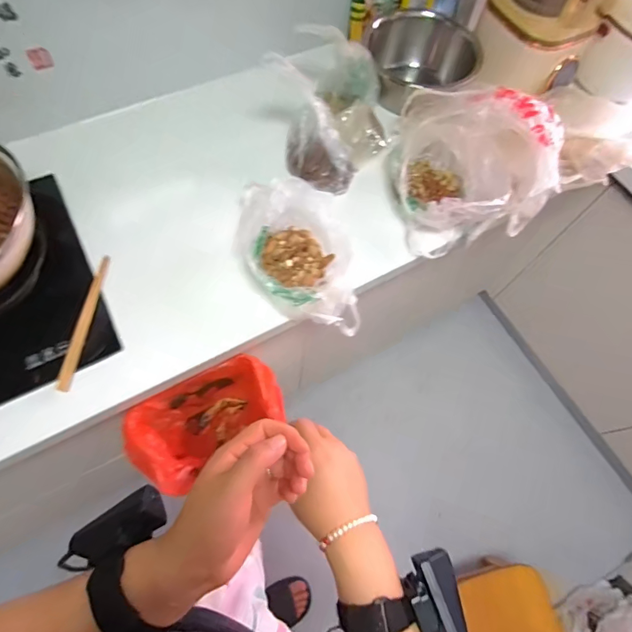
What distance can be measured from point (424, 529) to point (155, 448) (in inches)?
63.33

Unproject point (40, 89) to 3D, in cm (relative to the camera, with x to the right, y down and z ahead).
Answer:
(-52.7, -43.2, 77.9)

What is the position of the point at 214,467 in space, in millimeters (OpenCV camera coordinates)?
(-79, 118, 317)

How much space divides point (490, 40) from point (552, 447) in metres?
1.47

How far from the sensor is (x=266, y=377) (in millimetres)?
761

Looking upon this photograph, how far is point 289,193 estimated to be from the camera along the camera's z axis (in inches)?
26.74

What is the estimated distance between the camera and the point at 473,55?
87.0cm

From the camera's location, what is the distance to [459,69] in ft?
2.97

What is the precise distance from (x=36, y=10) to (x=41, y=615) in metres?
0.88

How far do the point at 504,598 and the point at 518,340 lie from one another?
959mm

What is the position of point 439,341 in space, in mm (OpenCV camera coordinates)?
(590, 122, 1954)

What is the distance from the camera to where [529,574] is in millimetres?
1080

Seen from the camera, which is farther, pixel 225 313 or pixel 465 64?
pixel 225 313

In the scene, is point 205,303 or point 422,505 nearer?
point 205,303

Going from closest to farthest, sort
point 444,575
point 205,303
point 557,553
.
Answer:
point 444,575 → point 205,303 → point 557,553

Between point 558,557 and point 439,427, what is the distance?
2.147 feet

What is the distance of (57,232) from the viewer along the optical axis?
2.306ft

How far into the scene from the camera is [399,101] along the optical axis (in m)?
0.90

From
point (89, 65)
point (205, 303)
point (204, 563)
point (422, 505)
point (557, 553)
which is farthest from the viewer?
point (422, 505)

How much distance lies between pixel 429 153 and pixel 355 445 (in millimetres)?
1610

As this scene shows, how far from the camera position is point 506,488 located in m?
1.76

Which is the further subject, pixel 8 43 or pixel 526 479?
pixel 526 479

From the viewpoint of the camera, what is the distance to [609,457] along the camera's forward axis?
145.6 centimetres
